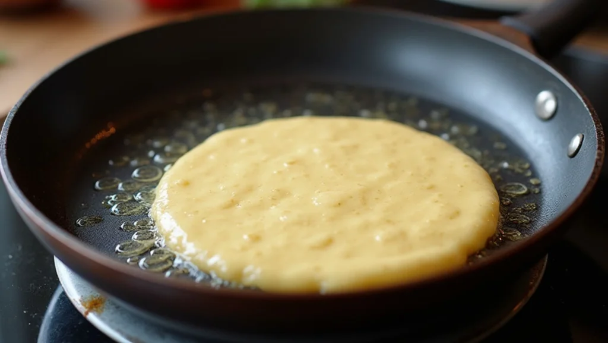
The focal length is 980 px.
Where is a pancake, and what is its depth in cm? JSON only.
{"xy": [326, 204], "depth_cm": 41.9}
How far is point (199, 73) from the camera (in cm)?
54.8
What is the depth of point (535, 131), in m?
0.49
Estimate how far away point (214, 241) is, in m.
0.40
